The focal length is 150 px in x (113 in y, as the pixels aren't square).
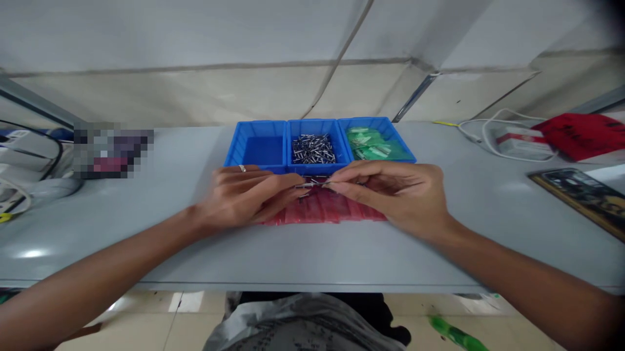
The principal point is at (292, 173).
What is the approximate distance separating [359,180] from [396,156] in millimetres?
112

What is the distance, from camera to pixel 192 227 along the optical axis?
17.4 centimetres

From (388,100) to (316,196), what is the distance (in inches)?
15.49

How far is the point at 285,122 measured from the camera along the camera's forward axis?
0.299 meters

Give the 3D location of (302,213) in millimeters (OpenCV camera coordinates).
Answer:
(14, 75, 219)

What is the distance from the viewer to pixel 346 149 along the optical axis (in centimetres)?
25.5

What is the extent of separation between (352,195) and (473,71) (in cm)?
40.0

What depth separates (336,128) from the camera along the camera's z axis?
293 millimetres

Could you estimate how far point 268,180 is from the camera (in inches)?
5.01

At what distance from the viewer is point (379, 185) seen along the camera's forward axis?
0.182m

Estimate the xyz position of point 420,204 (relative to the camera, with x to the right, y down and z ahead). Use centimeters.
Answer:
(10.9, 3.4, 13.0)

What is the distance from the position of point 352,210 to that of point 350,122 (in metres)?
0.226

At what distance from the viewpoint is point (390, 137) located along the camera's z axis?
0.282 metres

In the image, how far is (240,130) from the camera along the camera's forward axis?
300 mm

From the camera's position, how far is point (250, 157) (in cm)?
33.2

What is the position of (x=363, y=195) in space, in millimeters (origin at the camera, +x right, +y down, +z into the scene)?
(64, 25, 138)
